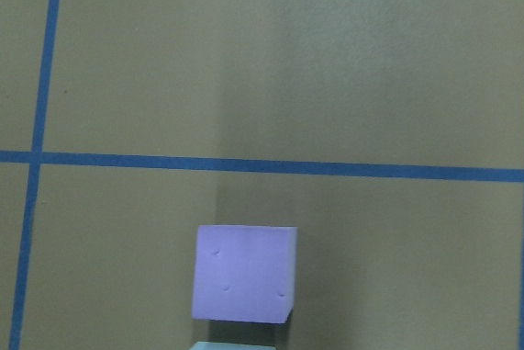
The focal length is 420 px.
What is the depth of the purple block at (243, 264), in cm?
26.5
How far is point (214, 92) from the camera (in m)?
0.349
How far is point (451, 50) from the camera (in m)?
0.332
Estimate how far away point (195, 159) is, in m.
0.346
